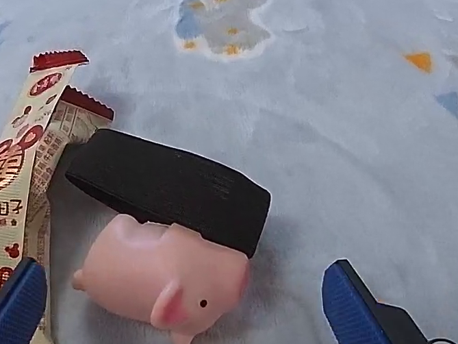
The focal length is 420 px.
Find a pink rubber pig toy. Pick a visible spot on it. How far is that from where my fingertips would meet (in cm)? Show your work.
Where the fingertips would meet: pixel (189, 269), depth ≈ 12.9 cm
Pink rubber pig toy: pixel (156, 274), depth ≈ 10.7 cm
Forward = object depth − fingertip depth = 10.7 − 12.9 = -2.2 cm
Right of the fingertips ≈ -0.9 cm
Down from the fingertips ≈ -0.5 cm
Total distance = √(forward² + right² + down²) = √((-2.2)² + (-0.9)² + (-0.5)²) = 2.4 cm
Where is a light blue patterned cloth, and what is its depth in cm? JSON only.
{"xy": [452, 104], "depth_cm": 16.0}
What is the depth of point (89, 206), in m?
0.155
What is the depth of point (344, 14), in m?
0.204
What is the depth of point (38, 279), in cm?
10.8
